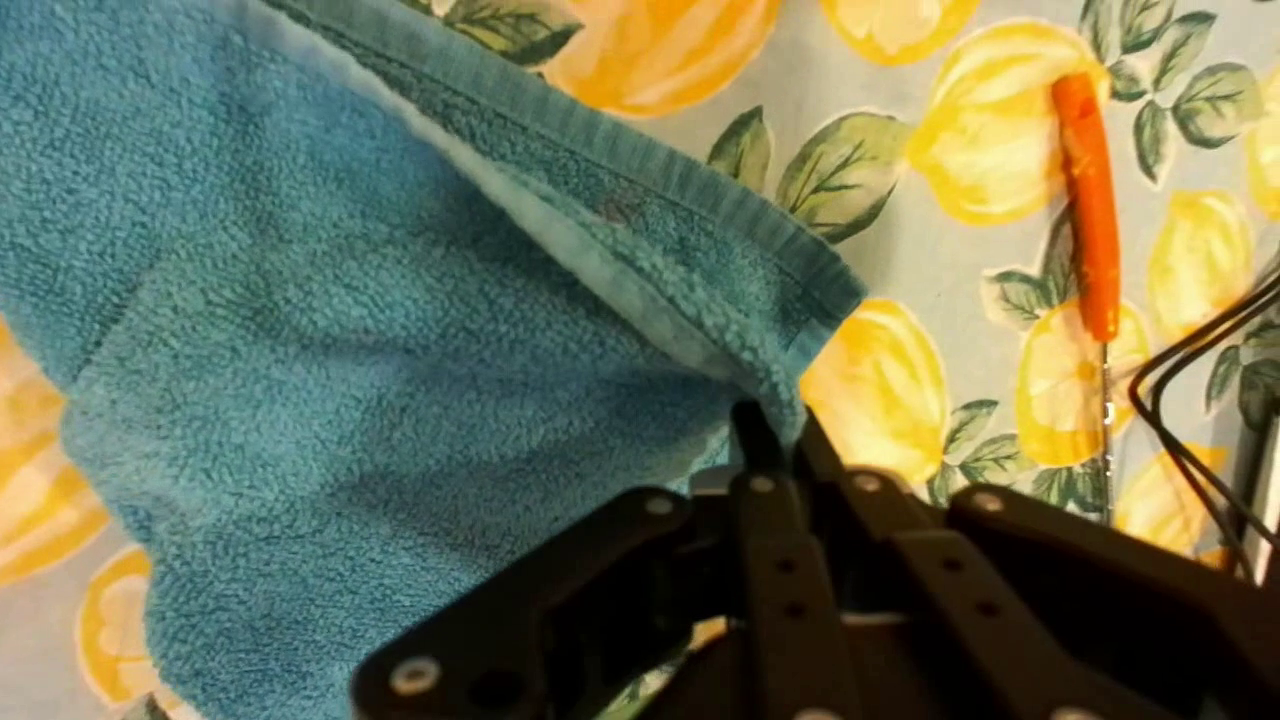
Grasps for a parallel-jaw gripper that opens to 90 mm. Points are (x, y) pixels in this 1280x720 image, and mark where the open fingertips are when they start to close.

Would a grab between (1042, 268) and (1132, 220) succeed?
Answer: Yes

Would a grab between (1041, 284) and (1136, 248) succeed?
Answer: Yes

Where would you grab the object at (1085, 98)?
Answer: [[1052, 236], [1119, 207]]

